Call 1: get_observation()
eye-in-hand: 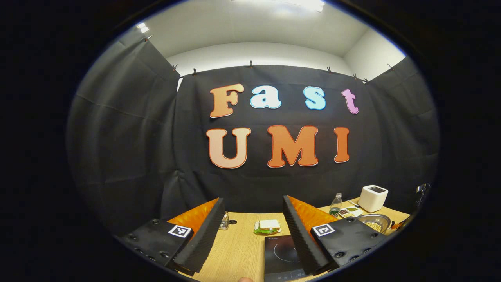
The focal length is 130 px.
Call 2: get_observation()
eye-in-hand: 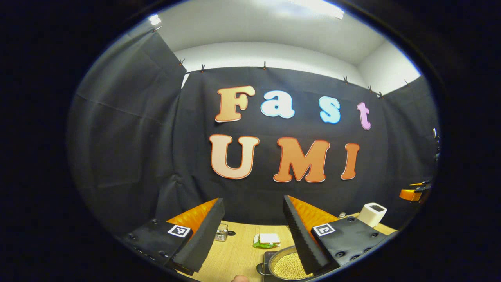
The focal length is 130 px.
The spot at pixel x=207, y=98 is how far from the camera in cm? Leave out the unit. 68.3
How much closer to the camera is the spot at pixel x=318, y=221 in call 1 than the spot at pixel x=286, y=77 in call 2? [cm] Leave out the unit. 59.4
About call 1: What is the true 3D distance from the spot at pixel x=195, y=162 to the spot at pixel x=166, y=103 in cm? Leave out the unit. 56.8
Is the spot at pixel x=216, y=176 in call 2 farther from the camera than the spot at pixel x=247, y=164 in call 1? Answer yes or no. no
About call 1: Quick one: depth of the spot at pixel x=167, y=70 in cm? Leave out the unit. 70.8
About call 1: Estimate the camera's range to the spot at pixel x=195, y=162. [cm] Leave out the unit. 86.2
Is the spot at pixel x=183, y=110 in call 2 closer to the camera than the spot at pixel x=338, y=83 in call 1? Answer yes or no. yes
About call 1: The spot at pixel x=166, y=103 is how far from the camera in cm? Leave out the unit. 75.7
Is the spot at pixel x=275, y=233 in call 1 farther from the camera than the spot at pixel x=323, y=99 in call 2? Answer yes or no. no
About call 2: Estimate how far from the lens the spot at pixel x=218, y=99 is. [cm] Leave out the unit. 68.2
